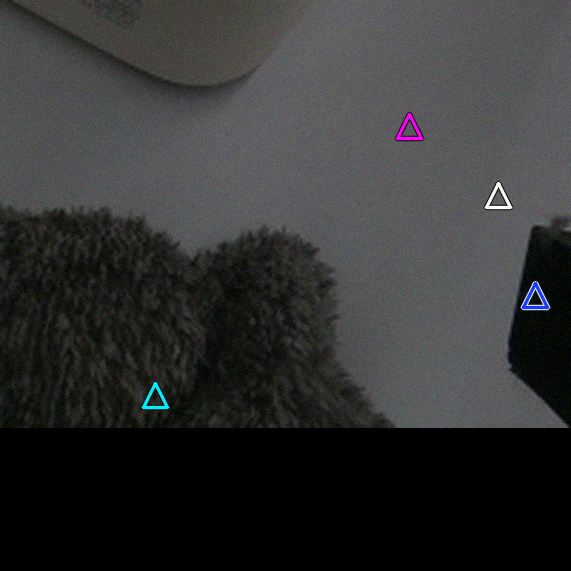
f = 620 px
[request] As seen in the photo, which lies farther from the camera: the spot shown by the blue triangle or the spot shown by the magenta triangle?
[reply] spot shown by the magenta triangle
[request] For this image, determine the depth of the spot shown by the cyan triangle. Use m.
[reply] 0.131
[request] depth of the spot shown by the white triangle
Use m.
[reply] 0.228
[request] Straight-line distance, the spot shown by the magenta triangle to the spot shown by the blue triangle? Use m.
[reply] 0.144
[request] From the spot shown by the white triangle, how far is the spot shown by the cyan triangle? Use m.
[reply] 0.147
